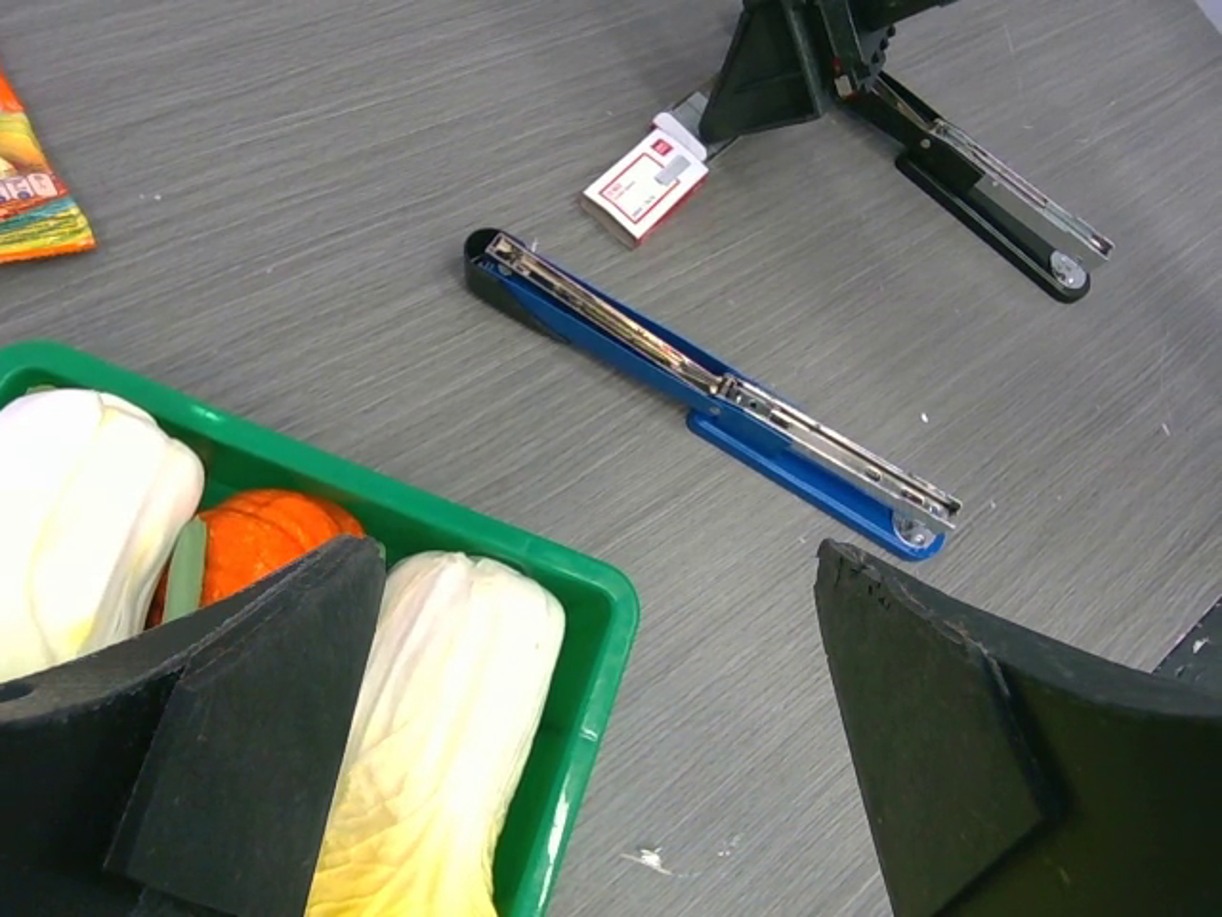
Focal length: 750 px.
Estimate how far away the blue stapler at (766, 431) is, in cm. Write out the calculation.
Physical size ≈ 28.7 cm
Edges: (464, 253), (945, 538)
Apparent size = sqrt((945 - 464)^2 + (538 - 253)^2) = 559 px
Depth = focal length * physical size / apparent size = 750 * 28.7 / 559 = 38.5 cm
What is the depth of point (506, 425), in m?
0.360
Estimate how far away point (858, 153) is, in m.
0.479
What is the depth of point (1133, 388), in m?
0.484
